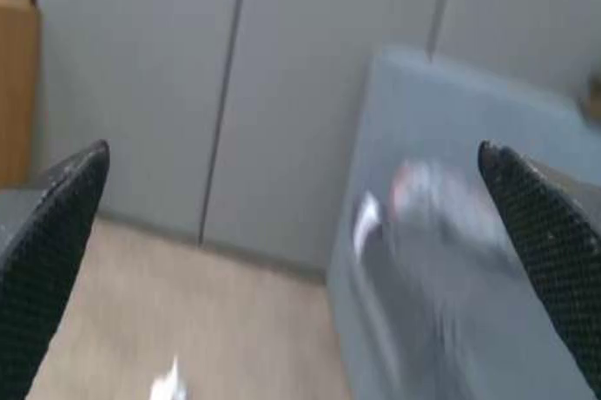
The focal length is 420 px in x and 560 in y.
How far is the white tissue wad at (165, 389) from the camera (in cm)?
80.6
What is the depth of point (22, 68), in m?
1.194
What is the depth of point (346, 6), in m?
1.264
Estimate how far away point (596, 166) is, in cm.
113.3
